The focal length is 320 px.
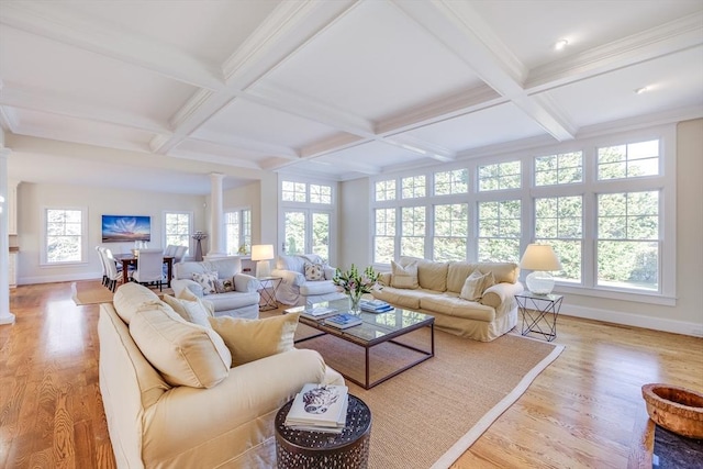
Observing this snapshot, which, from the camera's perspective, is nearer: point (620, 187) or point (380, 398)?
point (380, 398)

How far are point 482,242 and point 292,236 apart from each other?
13.2ft

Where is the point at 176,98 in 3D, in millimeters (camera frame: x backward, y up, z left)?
(-3531, 1511, 1943)

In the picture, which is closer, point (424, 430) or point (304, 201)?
point (424, 430)

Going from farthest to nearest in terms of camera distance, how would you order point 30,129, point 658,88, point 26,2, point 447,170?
1. point 447,170
2. point 30,129
3. point 658,88
4. point 26,2

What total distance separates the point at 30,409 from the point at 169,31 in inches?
116

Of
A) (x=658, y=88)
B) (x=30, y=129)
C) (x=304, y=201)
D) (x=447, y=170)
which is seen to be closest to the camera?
(x=658, y=88)

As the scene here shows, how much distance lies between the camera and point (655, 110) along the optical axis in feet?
13.1

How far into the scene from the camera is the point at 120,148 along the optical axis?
199 inches

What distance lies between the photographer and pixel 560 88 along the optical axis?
133 inches

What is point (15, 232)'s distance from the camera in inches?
294

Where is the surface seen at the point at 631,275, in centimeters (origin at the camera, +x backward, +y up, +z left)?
(-442, -56, -388)

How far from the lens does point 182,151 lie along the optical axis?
18.2ft

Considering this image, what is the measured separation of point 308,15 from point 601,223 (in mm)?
4878

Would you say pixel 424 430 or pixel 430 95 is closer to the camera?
pixel 424 430

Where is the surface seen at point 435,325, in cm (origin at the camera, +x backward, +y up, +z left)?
(-416, -119, -110)

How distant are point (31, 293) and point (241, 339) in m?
7.65

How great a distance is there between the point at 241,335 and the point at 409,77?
273 cm

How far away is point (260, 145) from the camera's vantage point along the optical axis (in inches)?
208

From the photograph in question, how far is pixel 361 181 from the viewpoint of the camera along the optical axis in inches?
306

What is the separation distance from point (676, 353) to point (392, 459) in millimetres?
3574

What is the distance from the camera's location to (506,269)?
14.0 feet

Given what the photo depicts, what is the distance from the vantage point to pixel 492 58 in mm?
2541
